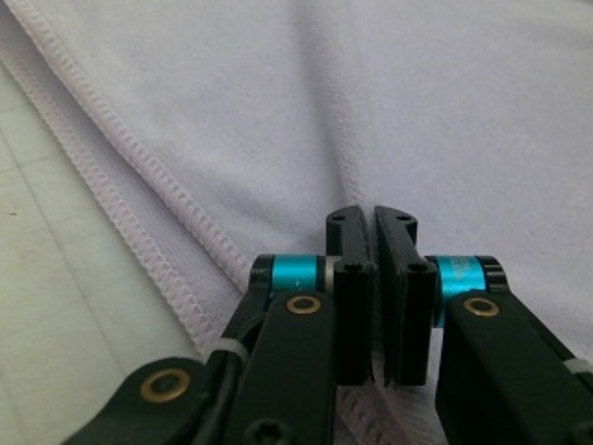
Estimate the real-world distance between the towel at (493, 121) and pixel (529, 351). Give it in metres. Roughly 0.136 m
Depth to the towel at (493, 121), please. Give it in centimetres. Roughly 16.6 cm
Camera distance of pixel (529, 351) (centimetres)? Roughly 5.7 cm
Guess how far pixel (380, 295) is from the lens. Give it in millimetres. Roughly 88 mm
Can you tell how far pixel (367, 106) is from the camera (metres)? Roughly 0.153 m
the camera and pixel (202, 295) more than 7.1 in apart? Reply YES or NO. NO
